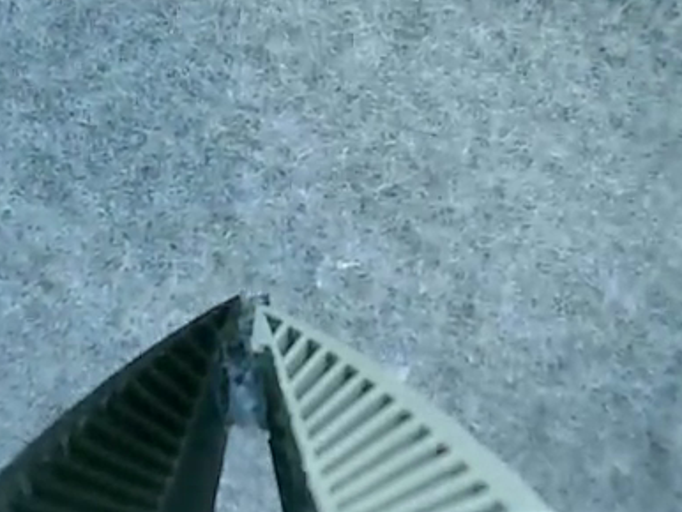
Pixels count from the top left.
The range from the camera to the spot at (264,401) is 0.12 metres.
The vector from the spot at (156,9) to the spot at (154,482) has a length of 0.11 metres.
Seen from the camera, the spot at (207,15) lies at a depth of 0.17 metres.
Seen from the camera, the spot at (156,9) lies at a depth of 0.17 metres.
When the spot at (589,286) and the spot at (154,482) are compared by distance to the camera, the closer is the spot at (154,482).
